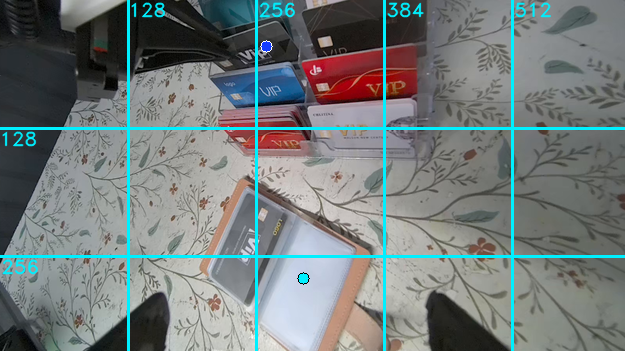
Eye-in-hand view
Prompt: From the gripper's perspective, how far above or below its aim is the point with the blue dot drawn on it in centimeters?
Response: up by 6.6

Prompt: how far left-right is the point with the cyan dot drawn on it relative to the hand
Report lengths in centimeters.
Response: right by 0.6

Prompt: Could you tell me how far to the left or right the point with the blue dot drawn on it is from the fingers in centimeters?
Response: left by 2.6

